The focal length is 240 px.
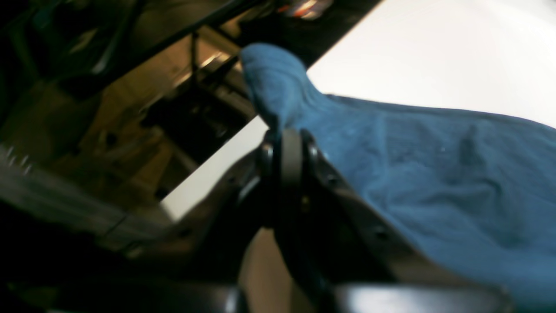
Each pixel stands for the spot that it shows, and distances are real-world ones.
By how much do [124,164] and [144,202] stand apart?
0.307 meters

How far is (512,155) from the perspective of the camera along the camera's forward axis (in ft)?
0.798

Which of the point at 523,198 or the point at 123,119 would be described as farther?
the point at 123,119

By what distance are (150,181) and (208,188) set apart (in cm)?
112.3

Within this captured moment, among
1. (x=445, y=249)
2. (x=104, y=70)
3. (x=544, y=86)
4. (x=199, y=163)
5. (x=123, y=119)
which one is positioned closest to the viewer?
(x=445, y=249)

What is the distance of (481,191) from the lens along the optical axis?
230 mm

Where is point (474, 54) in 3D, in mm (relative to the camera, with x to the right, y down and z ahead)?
(290, -158, 351)

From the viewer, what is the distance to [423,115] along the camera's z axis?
0.277m

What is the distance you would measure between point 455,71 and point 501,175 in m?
0.180

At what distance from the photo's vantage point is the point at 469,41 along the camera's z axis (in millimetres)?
370

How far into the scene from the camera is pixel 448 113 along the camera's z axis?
0.910 ft

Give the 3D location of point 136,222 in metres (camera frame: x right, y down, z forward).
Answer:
(-0.387, 0.167, 0.621)

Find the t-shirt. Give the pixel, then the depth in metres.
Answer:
(434, 165), 0.248 metres

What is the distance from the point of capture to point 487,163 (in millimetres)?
239

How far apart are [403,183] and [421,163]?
34mm

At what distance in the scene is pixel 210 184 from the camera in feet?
1.048

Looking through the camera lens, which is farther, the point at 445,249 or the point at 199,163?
the point at 199,163

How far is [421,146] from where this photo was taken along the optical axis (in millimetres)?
258
